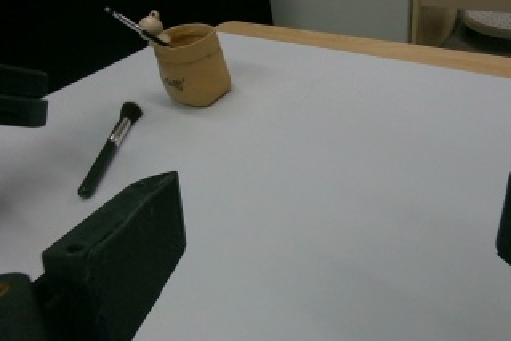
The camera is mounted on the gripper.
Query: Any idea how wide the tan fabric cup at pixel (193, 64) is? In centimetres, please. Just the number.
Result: 8
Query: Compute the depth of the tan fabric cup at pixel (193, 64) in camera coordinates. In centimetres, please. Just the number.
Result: 39
